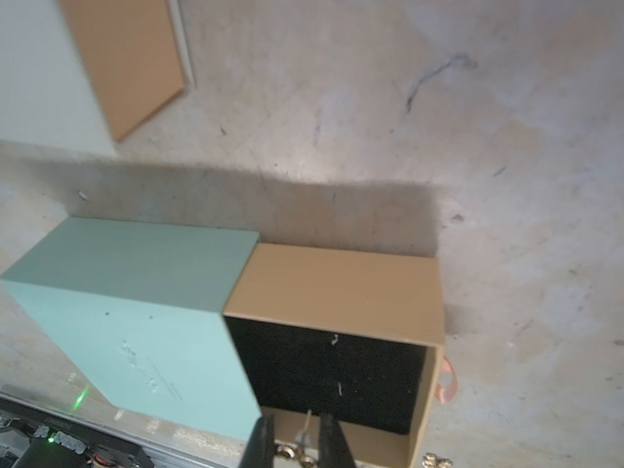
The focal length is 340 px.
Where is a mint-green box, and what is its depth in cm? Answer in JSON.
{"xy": [123, 289], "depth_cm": 11.5}
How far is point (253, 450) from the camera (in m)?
0.08
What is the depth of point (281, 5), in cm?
8.3
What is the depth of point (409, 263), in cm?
11.4
